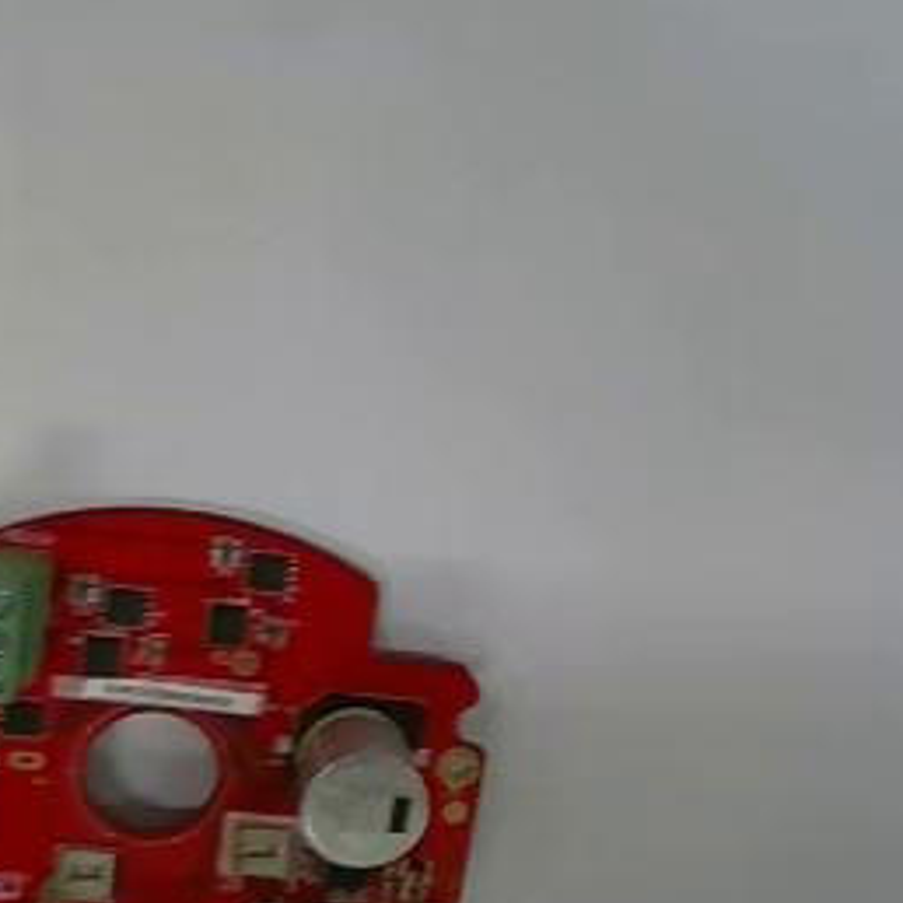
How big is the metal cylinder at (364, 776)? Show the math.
Real span ~ 2.1 cm
Endpoints: (364, 708), (364, 873)
Apparent span = 873 - 708 = 165 px
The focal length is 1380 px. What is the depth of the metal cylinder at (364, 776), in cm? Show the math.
Depth = focal length * real span / apparent span = 1380 * 2.1 / 165 = 17.6 cm
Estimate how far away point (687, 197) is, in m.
0.168
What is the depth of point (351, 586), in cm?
18.4
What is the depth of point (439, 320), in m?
0.171
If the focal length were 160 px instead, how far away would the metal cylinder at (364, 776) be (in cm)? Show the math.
Depth = focal length * real span / apparent span = 160 * 2.1 / 165 = 2.0 cm
